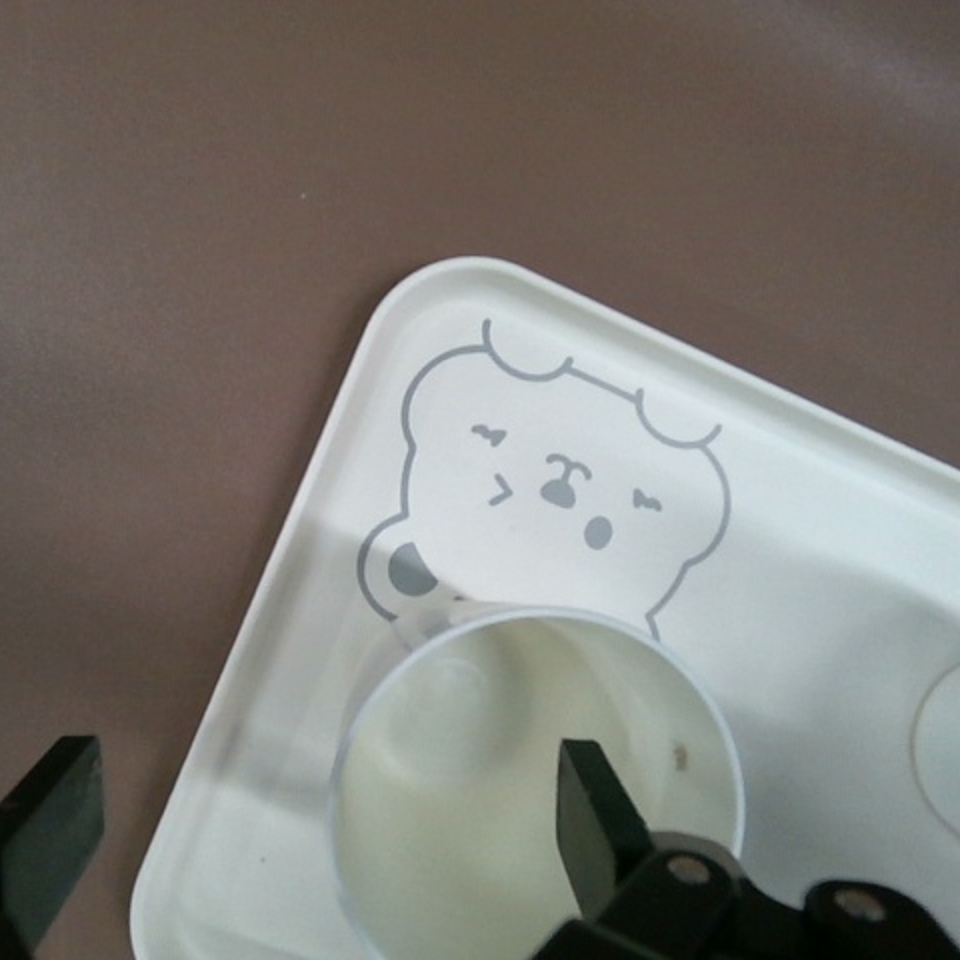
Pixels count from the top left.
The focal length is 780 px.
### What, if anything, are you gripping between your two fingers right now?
Nothing clearly gripped

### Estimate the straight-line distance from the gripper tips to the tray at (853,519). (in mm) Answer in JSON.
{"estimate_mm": 177}

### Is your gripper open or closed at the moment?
My gripper is open, with its two fingers spread well apart.

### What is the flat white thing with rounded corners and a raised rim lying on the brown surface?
A white tray

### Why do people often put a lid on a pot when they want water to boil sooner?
The lid keeps heat and steam from escaping, so the water heats up faster.

